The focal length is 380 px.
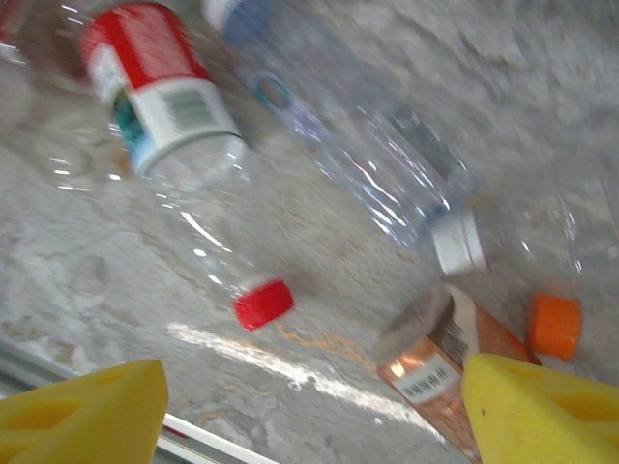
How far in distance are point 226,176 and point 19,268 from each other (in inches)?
7.39

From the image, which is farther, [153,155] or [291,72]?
[291,72]

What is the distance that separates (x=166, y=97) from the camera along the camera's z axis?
0.639 feet

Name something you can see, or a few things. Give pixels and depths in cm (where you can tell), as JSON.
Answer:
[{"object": "red-and-white-labelled bottle", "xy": [165, 92], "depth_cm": 19.5}, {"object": "marbled grey desk", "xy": [600, 116], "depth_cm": 20.0}, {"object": "clear bottle", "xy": [388, 165]}, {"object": "red cap", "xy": [262, 302], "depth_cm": 19.6}, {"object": "orange cap", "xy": [554, 328], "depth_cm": 17.5}, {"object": "orange-brown bottle", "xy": [435, 363], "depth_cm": 15.5}]

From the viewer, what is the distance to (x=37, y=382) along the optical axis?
0.934 ft

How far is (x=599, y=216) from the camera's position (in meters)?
0.199

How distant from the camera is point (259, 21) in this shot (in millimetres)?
216

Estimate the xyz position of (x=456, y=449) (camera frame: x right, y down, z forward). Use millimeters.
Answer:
(83, 124, 213)

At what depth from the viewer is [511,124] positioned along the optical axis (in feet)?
0.691

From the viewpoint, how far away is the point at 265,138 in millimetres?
245

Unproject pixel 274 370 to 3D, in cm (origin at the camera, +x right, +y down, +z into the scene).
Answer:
(-2.3, 8.8, 24.0)

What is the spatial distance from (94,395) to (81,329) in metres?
0.245

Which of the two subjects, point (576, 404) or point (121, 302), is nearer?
point (576, 404)

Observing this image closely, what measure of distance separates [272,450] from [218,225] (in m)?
0.149

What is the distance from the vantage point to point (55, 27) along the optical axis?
9.17 inches

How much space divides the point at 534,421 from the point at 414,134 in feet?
0.440

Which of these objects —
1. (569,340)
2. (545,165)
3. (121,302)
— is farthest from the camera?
(121,302)

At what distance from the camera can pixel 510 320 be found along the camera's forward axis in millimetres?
208
